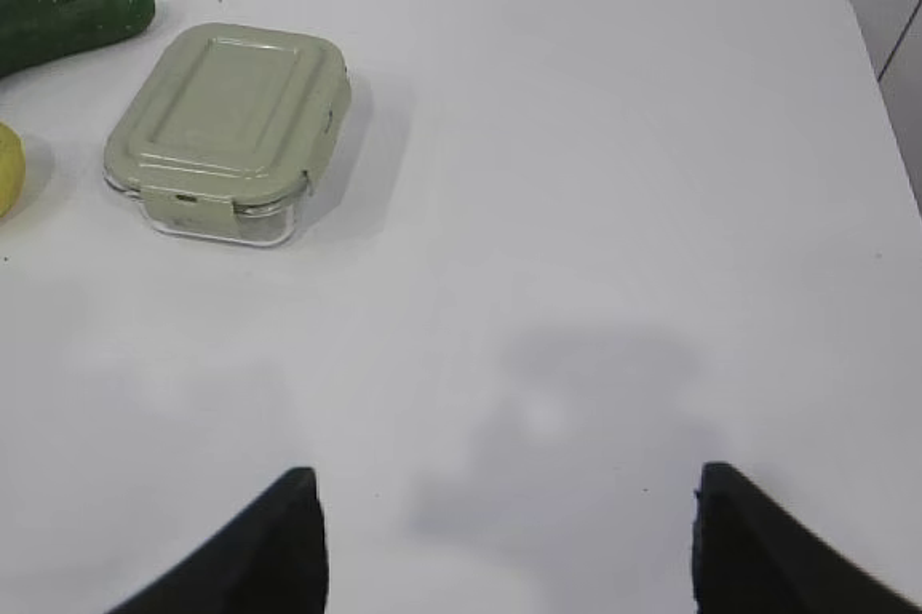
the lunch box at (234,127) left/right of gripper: Left
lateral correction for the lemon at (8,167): Left: 25.7 centimetres
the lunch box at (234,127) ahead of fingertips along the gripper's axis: 32.5 centimetres
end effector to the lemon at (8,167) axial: 32.8 centimetres
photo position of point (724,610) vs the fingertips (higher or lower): Lower
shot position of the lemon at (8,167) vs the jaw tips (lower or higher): Higher
